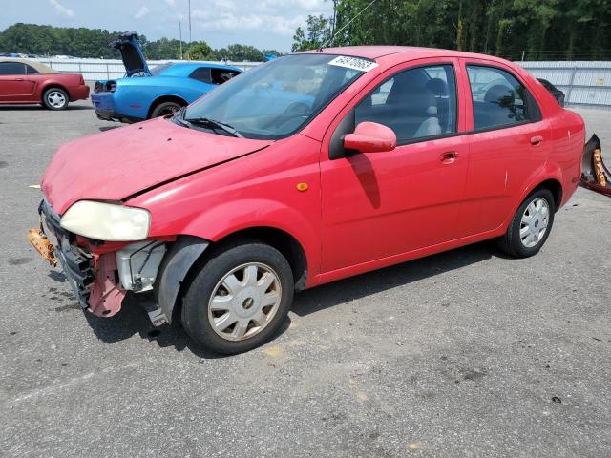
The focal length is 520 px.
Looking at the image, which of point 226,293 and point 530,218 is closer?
point 226,293

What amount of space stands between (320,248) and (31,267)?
8.10 ft

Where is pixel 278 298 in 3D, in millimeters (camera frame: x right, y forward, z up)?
(-163, 3104, -414)

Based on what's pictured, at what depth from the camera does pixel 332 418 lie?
8.32 feet

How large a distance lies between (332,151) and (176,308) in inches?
51.1

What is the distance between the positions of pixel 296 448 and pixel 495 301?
85.6 inches

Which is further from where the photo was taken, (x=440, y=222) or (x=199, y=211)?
(x=440, y=222)

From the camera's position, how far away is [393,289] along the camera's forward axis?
13.1 feet

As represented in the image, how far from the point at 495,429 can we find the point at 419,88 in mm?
2265

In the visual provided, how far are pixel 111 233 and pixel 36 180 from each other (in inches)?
199

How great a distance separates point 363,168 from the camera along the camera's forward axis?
127 inches

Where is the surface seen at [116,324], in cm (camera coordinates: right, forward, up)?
(-121, 333, -62)

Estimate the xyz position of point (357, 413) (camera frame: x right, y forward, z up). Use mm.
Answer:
(259, 2578, -918)

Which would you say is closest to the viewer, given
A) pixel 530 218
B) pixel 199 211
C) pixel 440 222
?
pixel 199 211

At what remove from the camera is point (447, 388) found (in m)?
2.80

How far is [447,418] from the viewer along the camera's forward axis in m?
2.57

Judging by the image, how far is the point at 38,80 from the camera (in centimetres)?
1414

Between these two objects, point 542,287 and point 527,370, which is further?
point 542,287

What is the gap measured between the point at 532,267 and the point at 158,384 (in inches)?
132

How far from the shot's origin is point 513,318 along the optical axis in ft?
11.9

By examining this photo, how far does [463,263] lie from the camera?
4.59m

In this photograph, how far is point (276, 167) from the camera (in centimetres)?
295

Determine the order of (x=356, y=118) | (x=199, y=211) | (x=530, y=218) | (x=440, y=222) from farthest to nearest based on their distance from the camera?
(x=530, y=218), (x=440, y=222), (x=356, y=118), (x=199, y=211)
